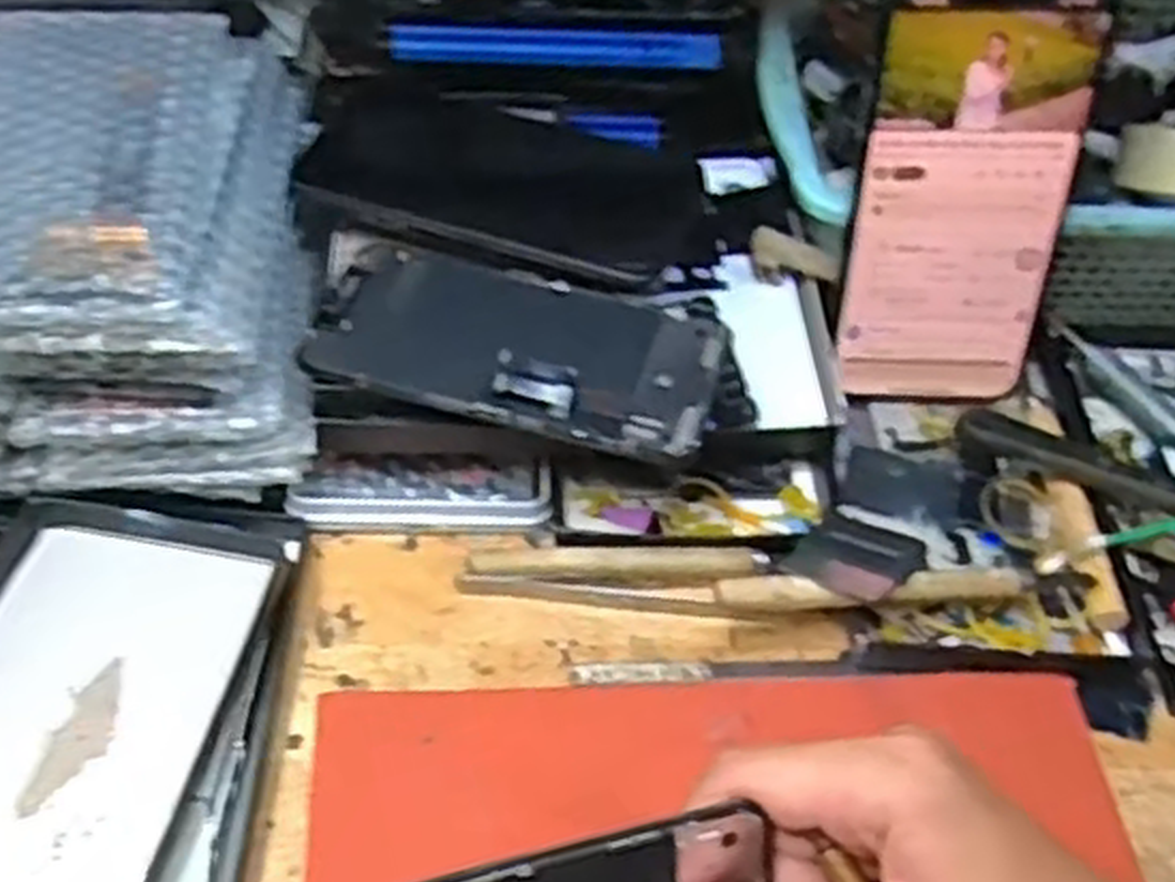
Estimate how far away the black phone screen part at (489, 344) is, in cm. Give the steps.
Edge pixels: (313, 330), (707, 429)
True span ≈ 14.7 cm
Apparent span = √((707 - 313)² + (429 - 330)²) = 406 px
Focal length ≈ 1230 px
Distance = focal length · true span / apparent span = 1230 · 14.7 / 406 = 44.5 cm
